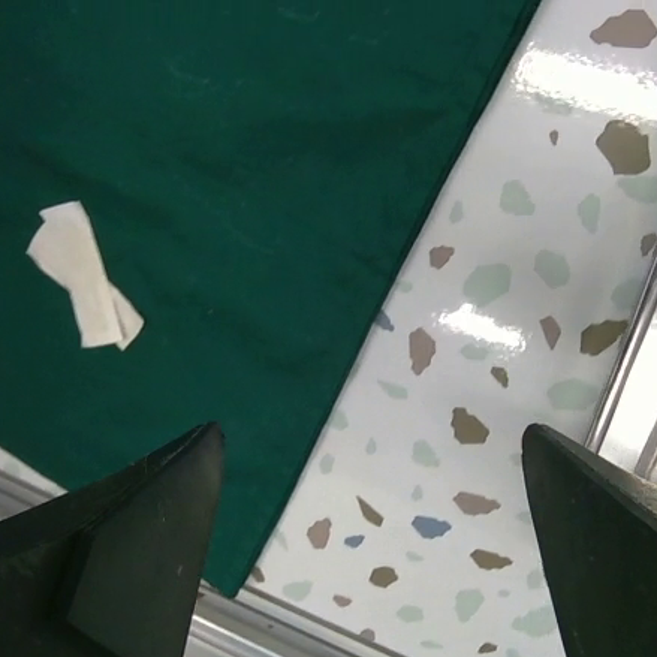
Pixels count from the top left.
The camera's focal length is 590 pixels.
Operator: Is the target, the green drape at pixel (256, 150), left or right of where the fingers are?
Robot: Left.
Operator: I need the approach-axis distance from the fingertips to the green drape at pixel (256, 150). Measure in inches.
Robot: 5.7 inches.
